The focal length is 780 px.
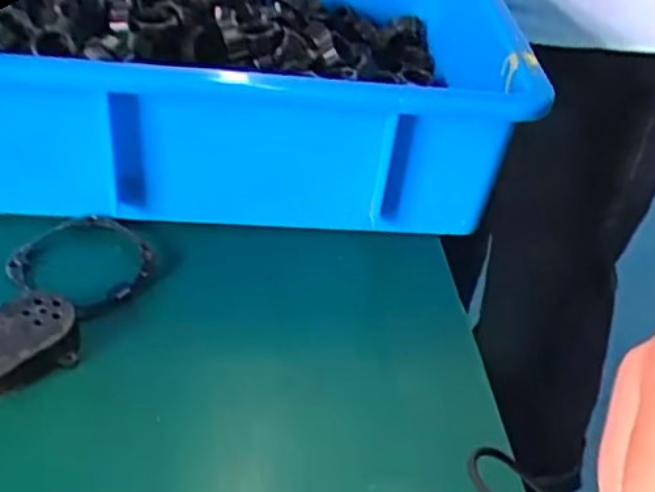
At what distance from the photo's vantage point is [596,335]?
2.619ft

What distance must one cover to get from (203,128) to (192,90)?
2.2cm

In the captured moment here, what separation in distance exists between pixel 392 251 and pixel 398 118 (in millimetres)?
87

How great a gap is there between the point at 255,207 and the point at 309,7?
7.31 inches

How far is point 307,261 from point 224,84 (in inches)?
4.19

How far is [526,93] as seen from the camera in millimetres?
360

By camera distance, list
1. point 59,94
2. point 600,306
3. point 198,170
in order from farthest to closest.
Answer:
point 600,306 → point 198,170 → point 59,94

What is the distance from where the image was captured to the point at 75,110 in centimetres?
35.0

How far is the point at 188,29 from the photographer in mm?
469

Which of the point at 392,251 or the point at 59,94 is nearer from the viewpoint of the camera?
the point at 59,94

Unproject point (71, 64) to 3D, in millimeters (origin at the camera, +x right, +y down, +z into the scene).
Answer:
(-108, -77, 336)

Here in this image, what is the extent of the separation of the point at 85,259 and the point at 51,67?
9.4 centimetres

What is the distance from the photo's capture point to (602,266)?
2.337 ft

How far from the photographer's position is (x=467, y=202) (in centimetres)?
40.8

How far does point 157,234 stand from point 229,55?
135 millimetres

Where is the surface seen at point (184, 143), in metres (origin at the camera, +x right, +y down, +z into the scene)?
(-0.066, -0.048, 0.368)

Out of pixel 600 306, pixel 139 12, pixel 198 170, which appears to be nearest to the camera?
pixel 198 170

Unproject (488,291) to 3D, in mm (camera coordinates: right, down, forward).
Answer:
(143, 40, 691)

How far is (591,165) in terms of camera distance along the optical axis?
0.598 metres

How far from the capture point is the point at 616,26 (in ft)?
1.777

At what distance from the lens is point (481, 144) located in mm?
374

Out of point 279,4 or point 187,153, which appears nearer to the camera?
point 187,153

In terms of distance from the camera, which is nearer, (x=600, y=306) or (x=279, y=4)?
(x=279, y=4)
